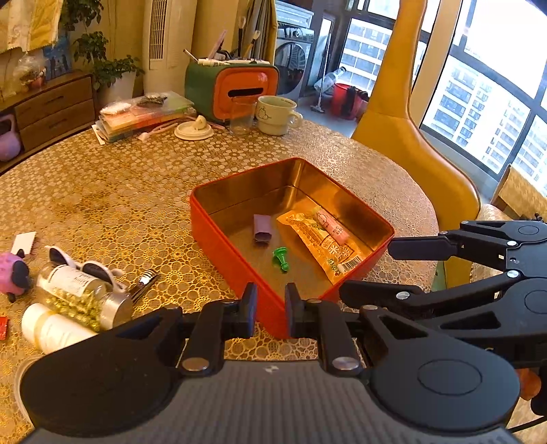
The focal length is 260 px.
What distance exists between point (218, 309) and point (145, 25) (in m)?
1.83

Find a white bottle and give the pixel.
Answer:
[51,333]

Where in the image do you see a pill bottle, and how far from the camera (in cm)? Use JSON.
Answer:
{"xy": [75, 294], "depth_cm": 17.3}

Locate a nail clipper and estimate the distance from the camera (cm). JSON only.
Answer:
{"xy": [144, 280], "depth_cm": 24.9}

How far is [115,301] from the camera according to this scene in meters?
0.19

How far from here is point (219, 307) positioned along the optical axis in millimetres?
95

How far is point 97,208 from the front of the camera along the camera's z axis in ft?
1.03

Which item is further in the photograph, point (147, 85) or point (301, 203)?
point (147, 85)

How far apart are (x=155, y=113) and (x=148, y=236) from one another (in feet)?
1.06

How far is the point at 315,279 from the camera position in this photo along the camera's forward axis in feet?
0.97

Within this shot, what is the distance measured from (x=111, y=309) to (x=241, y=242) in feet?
0.58

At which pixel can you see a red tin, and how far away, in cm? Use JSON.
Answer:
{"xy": [212, 222], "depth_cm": 24.5}

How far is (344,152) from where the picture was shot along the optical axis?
1.839 feet

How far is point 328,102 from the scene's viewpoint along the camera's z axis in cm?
247.4

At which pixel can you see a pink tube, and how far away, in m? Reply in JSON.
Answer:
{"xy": [333, 227], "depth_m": 0.305}

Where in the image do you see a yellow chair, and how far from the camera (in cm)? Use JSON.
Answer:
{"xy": [410, 154], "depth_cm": 85.6}

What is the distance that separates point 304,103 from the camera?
2381mm

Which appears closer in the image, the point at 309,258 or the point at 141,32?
the point at 309,258

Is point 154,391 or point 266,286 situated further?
point 266,286

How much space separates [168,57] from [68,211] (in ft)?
4.85

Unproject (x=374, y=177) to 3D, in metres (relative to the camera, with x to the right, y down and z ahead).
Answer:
(0.218, -0.106, 0.501)

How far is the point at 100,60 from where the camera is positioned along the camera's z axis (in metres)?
1.06

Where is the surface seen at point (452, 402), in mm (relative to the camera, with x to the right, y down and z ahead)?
(42, 40, 37)
